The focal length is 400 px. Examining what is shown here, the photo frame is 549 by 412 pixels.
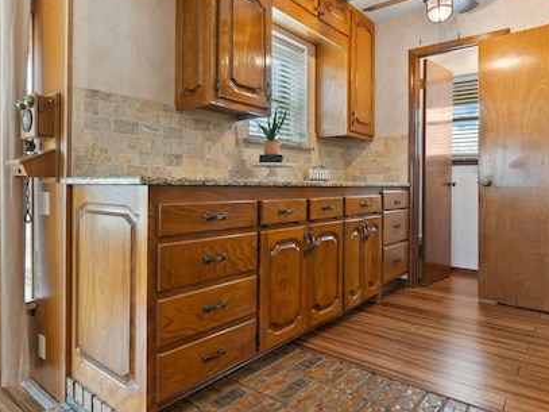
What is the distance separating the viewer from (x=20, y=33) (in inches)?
69.6

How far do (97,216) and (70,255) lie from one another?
28 centimetres

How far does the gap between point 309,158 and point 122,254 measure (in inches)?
93.1

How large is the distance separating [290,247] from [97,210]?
0.99 metres

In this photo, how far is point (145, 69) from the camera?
2.04 metres

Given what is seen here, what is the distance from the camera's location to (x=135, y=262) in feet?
4.73

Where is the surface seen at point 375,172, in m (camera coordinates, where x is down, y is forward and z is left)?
(-0.34, 3.97, -0.98)

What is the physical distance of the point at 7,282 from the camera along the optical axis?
1.75 m

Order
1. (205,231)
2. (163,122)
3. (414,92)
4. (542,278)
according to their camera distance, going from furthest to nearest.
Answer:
1. (414,92)
2. (542,278)
3. (163,122)
4. (205,231)

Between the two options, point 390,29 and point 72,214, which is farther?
point 390,29

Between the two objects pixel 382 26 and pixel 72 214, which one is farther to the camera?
pixel 382 26

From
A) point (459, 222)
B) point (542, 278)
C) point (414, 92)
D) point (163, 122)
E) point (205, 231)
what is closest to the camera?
point (205, 231)

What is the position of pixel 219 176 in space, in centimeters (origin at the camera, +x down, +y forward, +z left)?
(-20, 261, 38)

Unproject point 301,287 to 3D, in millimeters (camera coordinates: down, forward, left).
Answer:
(439, 2223, -139)

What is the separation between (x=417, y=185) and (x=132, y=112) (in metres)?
2.70

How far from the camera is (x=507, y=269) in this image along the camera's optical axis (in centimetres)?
320

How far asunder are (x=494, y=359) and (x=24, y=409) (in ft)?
7.63

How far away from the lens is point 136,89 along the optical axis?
6.58 feet

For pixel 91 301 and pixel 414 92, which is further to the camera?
pixel 414 92

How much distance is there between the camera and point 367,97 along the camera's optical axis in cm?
381

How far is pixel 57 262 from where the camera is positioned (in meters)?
1.76

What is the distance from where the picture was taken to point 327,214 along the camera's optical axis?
7.98 feet

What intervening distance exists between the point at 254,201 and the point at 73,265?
2.83ft
